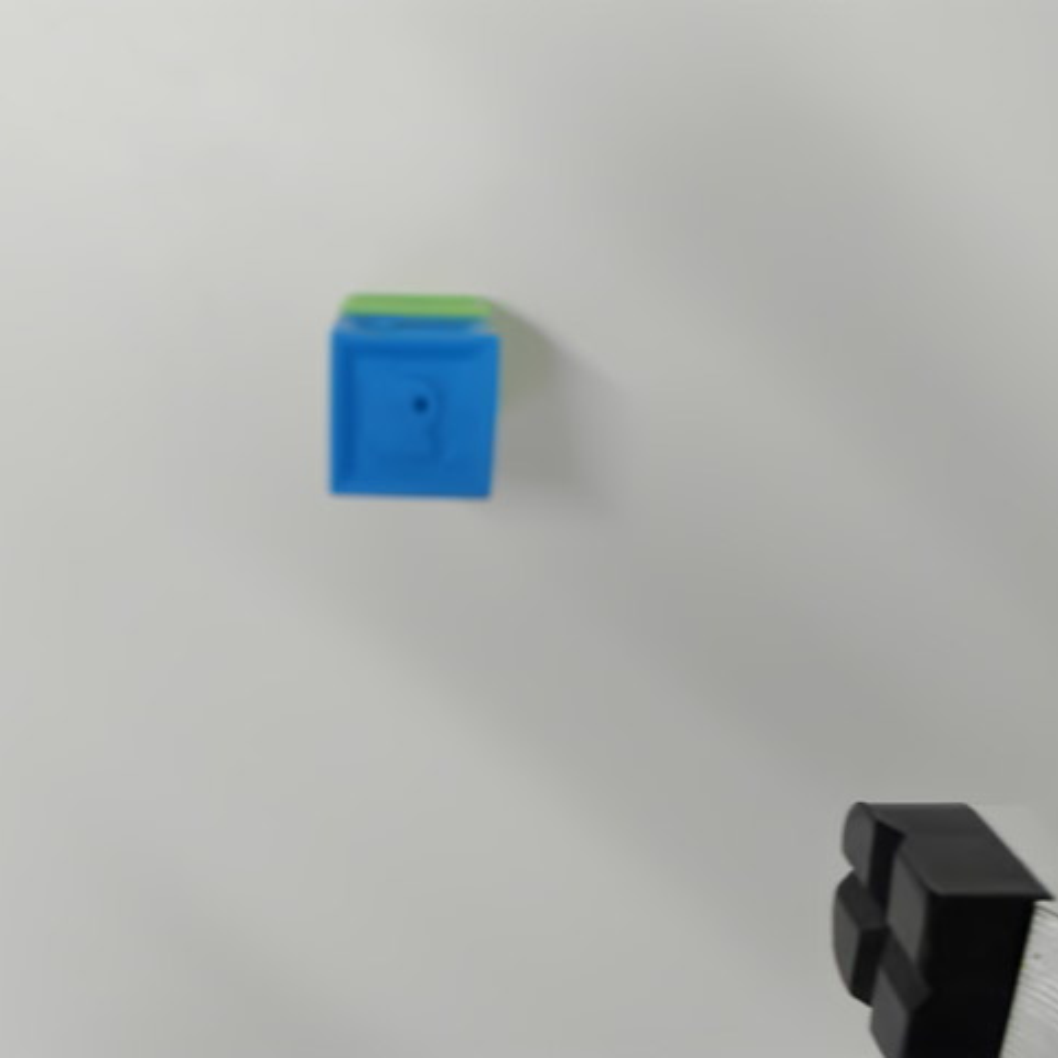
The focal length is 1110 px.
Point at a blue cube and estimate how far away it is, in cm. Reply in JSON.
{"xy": [415, 373], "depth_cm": 35.8}
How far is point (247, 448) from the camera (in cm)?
46.6
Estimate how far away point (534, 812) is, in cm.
51.1
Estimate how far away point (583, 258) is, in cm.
44.4
